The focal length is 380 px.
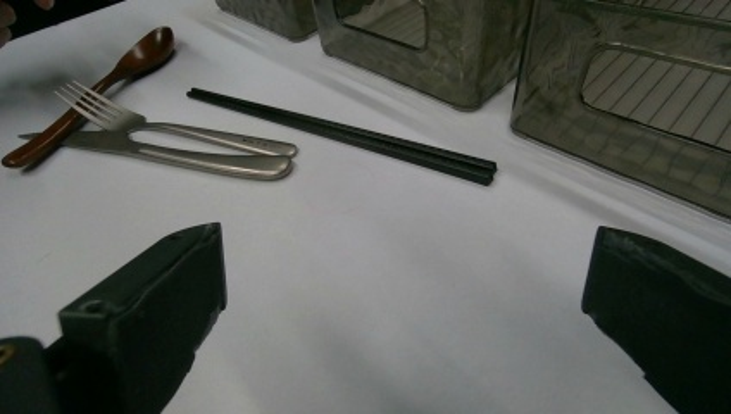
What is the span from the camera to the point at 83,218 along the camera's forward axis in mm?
219

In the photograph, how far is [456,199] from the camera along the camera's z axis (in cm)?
18.6

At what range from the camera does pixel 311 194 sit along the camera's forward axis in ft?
0.669

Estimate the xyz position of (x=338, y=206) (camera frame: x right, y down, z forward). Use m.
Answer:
(-0.014, 0.000, 0.195)

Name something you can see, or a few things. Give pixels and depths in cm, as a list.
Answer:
- chopsticks (345, 133): 23.1 cm

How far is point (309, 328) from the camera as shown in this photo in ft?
0.501

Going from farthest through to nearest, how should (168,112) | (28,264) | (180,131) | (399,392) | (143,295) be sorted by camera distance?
(168,112), (180,131), (28,264), (399,392), (143,295)

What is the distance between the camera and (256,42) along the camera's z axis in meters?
0.342

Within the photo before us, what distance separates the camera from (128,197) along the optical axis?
0.741 ft

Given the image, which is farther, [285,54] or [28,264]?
[285,54]

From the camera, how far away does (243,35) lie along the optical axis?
0.357 meters

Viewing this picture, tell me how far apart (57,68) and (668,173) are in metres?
0.494

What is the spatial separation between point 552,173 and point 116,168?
26.5 cm

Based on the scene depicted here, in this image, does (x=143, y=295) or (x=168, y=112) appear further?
(x=168, y=112)

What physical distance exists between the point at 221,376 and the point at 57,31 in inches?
19.38

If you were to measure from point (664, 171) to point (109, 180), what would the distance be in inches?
12.10

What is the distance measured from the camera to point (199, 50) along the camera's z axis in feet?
1.143

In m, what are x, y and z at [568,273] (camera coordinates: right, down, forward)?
(0.082, 0.027, 0.151)
